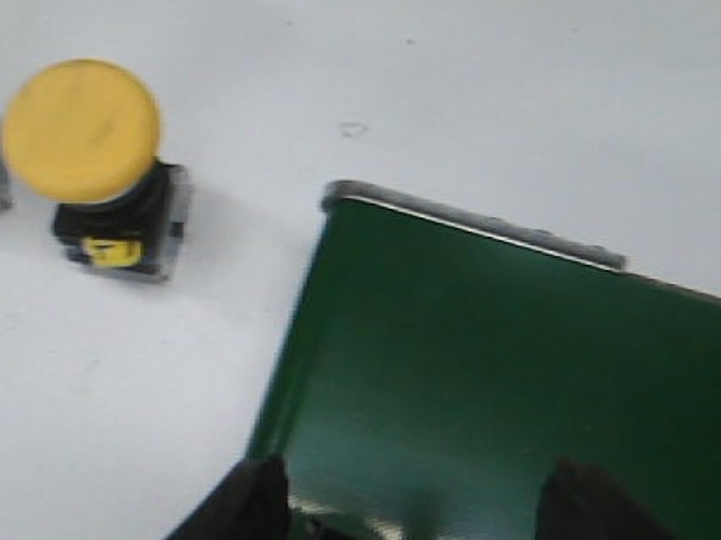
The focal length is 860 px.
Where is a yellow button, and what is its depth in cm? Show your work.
Position in the image: (83, 121)
Endpoints: (2, 131), (158, 131)
Apparent span = 158 - 2 = 156 px
Real span ~ 3.7 cm
Depth = focal length * real span / apparent span = 860 * 3.7 / 156 = 20.4 cm
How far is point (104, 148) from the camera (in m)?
0.214
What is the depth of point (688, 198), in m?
0.307
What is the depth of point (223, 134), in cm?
29.7
